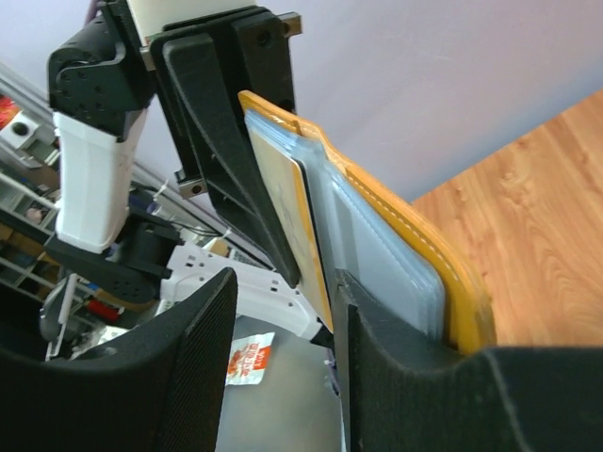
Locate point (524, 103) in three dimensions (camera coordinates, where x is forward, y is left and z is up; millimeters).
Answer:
(624, -346, 191)

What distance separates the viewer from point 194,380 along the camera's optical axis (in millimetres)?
86

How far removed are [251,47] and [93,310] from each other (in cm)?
497.7

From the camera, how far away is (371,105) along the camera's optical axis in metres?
0.65

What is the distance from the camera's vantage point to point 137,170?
0.75m

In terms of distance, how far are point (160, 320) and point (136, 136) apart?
291mm

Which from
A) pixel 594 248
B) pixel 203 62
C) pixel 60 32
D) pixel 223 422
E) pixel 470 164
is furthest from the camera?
pixel 223 422

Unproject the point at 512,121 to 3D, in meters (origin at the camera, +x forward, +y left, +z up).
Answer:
(0.646, -0.338, 0.167)

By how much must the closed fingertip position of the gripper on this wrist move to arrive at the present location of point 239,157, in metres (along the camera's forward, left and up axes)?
(0.040, 0.023, 0.051)

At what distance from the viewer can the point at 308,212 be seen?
149 millimetres

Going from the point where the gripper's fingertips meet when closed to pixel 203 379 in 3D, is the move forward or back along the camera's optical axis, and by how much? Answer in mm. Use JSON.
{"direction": "back", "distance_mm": 55}

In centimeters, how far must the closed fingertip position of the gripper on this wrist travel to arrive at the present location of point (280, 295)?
35.1

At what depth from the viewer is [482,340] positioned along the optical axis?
0.09 meters

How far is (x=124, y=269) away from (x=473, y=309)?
1.411 feet

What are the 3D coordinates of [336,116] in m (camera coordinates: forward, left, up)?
(0.670, -0.058, 0.182)

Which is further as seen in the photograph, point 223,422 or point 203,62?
point 223,422

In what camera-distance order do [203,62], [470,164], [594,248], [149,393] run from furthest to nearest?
[470,164]
[594,248]
[203,62]
[149,393]

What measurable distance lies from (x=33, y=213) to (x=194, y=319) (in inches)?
181.38

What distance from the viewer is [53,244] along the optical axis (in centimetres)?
42.5

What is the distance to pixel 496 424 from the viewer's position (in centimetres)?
3.2

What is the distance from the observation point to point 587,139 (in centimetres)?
54.2

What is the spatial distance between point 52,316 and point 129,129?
1.524 feet

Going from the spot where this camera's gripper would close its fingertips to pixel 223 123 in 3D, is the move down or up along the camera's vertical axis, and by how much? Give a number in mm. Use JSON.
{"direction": "up", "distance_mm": 66}

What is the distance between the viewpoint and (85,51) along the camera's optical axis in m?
0.27

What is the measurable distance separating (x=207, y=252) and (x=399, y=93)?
1.267 feet

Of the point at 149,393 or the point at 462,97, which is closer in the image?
the point at 149,393

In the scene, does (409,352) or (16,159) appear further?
(16,159)
